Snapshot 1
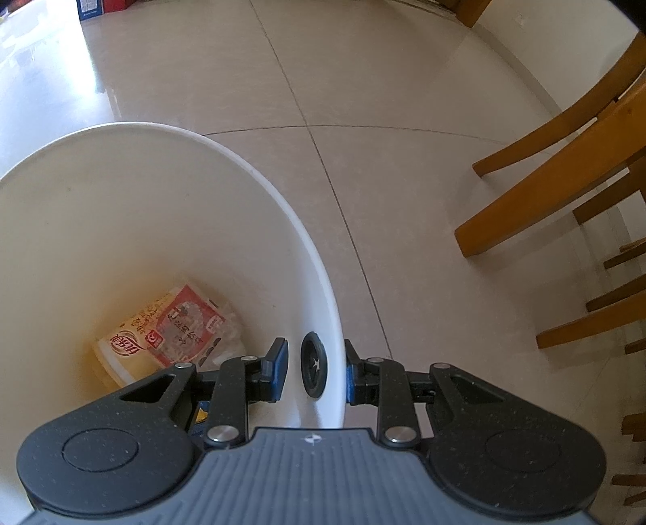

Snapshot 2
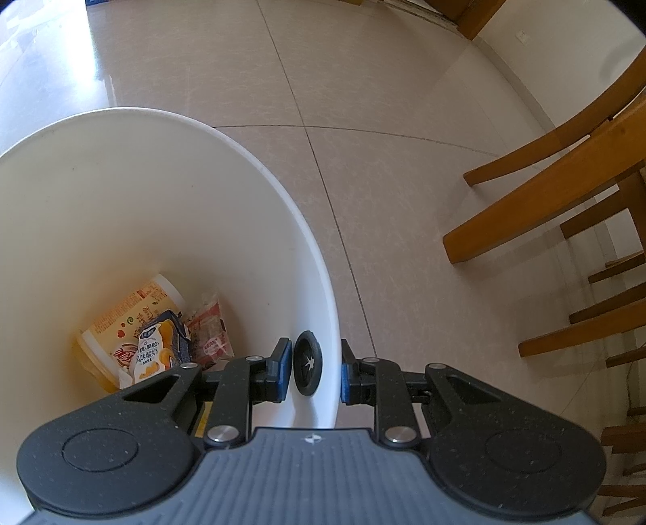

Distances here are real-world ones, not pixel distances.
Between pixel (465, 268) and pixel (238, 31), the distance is 826 mm.
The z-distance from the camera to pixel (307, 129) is 545 mm.
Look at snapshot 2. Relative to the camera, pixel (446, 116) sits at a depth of 757 mm.
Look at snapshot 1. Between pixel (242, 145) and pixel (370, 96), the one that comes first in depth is pixel (242, 145).
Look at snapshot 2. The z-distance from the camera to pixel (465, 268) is 568 mm.
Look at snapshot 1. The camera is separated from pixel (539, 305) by 564 mm.
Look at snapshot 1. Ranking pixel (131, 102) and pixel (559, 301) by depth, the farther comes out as pixel (559, 301).
